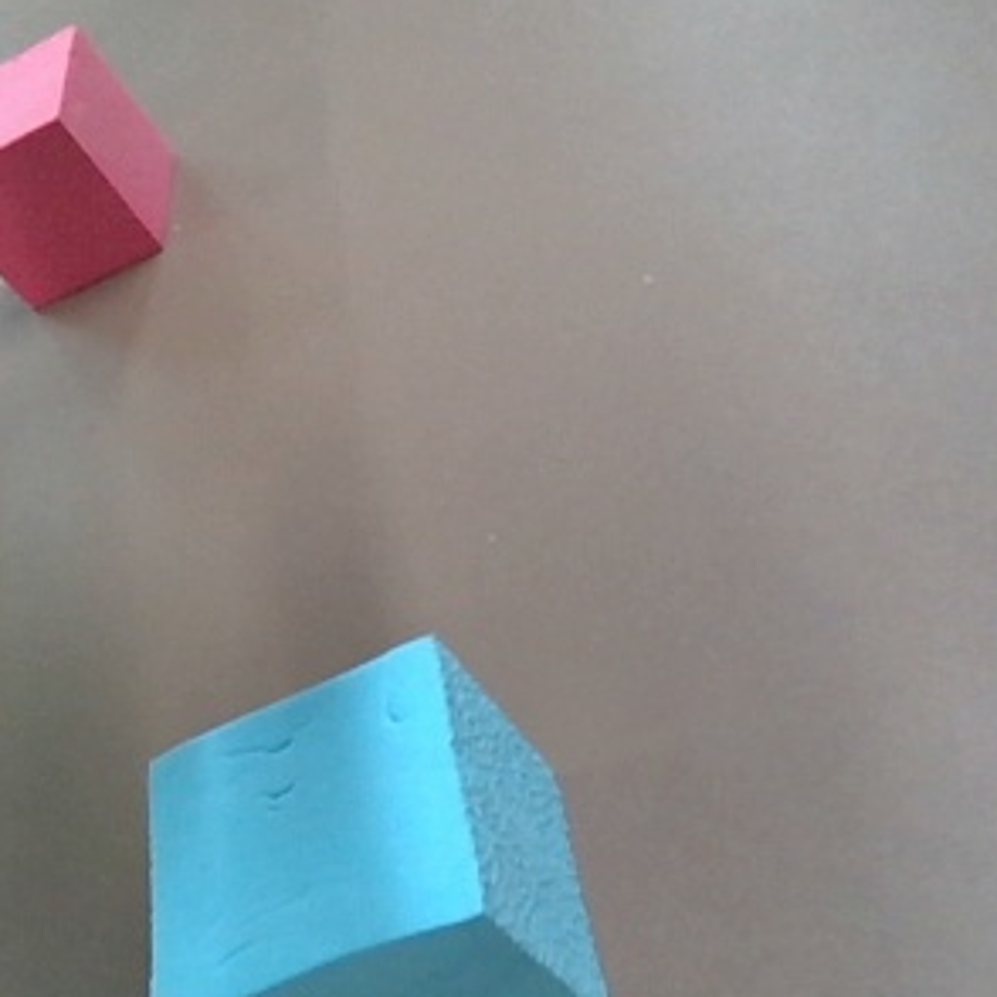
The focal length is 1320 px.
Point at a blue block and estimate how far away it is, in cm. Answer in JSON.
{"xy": [367, 896], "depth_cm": 21.4}
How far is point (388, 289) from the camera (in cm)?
39.0
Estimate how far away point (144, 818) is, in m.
0.322
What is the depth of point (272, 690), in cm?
32.6
